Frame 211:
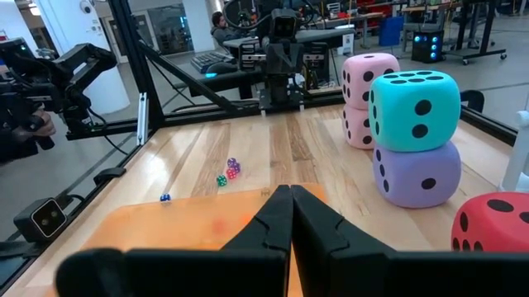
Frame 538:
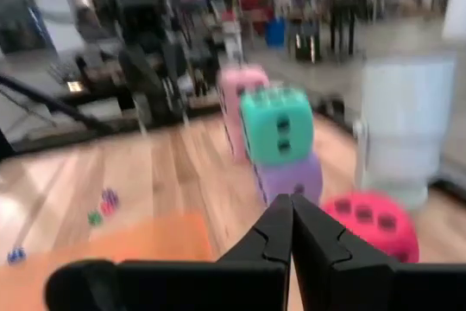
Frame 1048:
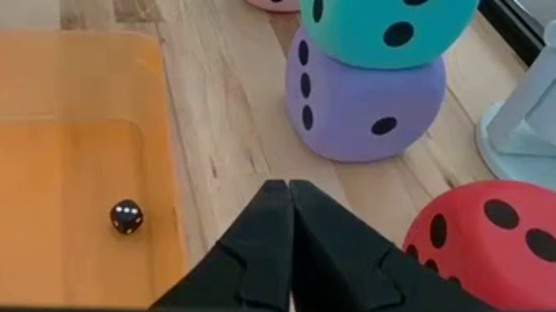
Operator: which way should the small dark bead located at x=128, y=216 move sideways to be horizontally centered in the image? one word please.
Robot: right
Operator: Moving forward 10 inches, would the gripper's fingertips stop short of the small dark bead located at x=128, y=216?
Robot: no
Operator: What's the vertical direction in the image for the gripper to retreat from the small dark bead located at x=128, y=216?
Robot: up
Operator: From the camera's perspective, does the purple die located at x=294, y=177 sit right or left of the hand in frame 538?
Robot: right
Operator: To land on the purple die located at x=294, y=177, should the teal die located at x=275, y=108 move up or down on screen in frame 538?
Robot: down
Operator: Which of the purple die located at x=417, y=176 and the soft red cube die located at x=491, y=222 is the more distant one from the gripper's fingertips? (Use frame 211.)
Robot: purple die
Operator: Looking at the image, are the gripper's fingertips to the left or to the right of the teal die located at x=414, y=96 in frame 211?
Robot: left
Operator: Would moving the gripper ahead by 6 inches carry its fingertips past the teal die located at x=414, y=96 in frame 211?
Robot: no
